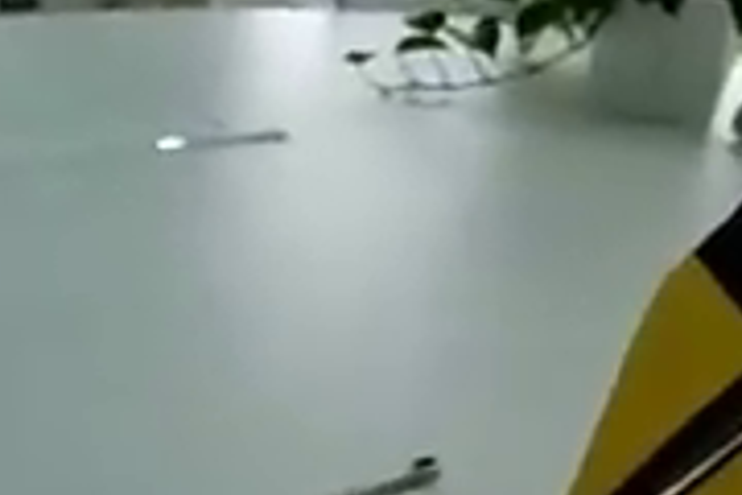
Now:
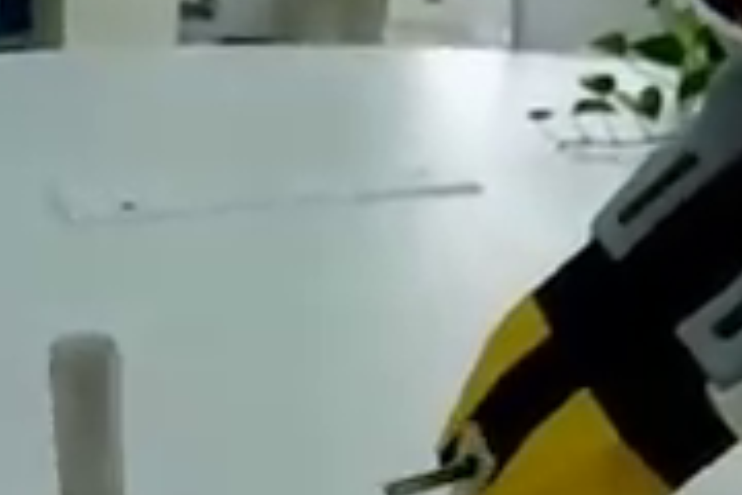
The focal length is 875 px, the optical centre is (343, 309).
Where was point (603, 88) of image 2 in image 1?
[432, 25]
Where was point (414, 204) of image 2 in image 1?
[204, 156]
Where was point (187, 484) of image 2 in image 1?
out of view
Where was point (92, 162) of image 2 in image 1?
out of view
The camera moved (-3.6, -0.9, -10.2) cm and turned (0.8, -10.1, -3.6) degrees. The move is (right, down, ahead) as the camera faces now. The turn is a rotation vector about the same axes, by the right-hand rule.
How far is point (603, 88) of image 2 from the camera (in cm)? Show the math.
In image 1: (432, 25)
Lens distortion: too large to triangulate
Depth ≈ 76.0 cm
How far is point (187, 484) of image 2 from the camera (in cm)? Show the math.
In image 1: out of view, so can't triangulate
Depth ≈ 28.1 cm
